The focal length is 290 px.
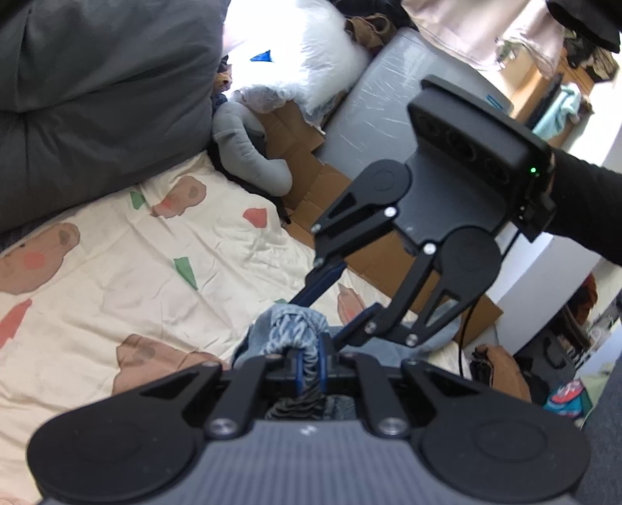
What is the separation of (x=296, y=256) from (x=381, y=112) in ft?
1.666

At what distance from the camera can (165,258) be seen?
416mm

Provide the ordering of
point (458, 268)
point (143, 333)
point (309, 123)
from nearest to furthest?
1. point (458, 268)
2. point (143, 333)
3. point (309, 123)

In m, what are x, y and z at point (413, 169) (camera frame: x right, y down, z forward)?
(0.069, -0.069, 0.175)

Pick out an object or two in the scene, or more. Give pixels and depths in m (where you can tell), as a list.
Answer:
- grey case (388,101): 0.736 m
- jeans (295,323)
- dark sleeve (582,213)

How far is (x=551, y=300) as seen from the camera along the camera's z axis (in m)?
0.695

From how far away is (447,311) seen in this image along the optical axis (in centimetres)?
14.2

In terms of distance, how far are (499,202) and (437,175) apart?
0.145 ft

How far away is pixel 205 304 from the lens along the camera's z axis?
0.402 m

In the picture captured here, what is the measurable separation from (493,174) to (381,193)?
75 mm

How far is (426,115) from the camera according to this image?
5.40 inches

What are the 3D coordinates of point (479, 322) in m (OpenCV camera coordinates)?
(0.546, 0.155, 0.803)

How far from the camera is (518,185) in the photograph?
11.8 cm

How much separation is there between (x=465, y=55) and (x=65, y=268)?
3.412ft

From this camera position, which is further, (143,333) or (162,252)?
(162,252)

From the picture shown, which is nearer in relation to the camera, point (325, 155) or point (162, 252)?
point (162, 252)

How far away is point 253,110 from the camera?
29.30 inches

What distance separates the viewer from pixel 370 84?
733 millimetres
